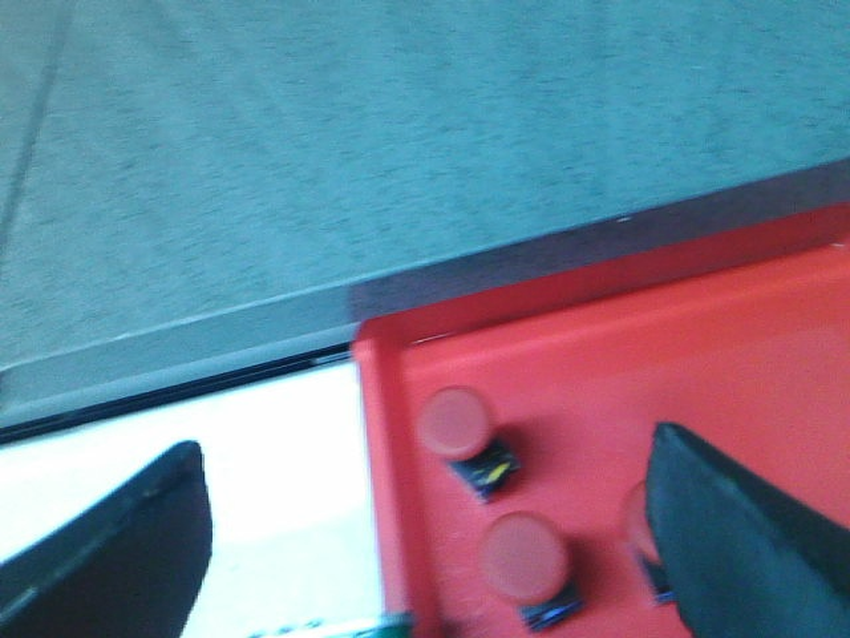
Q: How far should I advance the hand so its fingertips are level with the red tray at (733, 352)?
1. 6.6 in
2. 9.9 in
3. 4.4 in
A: 2. 9.9 in
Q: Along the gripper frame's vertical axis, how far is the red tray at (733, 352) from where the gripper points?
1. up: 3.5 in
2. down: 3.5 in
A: 2. down: 3.5 in
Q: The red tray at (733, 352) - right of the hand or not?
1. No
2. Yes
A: 2. Yes
